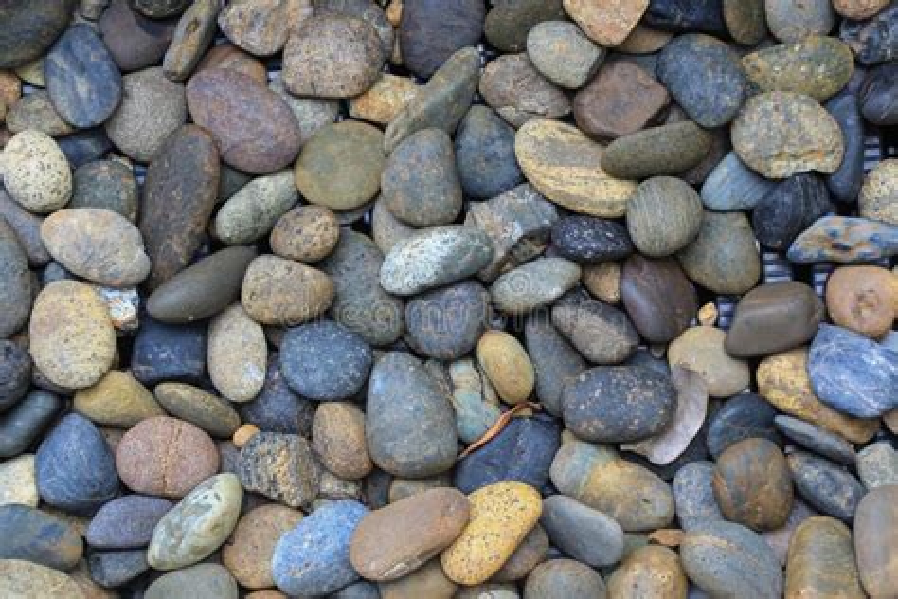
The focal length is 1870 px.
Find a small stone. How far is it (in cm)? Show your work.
Location: (792, 137)
Endpoints: (734, 124), (844, 148)
Span in pixels = √((844 - 734)² + (148 - 124)²) = 113 px
Actual span ≈ 4.2 cm
Depth = focal length · actual span / span in pixels = 1870 · 4.2 / 113 = 69.5 cm
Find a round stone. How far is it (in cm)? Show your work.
Location: (341, 165)
Endpoints: (307, 198), (377, 129)
Span in pixels = √((377 - 307)² + (198 - 129)²) = 98 px
Actual span ≈ 3.7 cm
Depth = focal length · actual span / span in pixels = 1870 · 3.7 / 98 = 70.6 cm
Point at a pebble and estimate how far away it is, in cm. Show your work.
Location: (179, 201)
Endpoints: (154, 289), (196, 126)
Span in pixels = √((196 - 154)² + (289 - 126)²) = 168 px
Actual span ≈ 6.3 cm
Depth = focal length · actual span / span in pixels = 1870 · 6.3 / 168 = 70.1 cm
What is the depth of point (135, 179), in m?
0.72
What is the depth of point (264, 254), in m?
0.70
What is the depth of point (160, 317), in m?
0.69
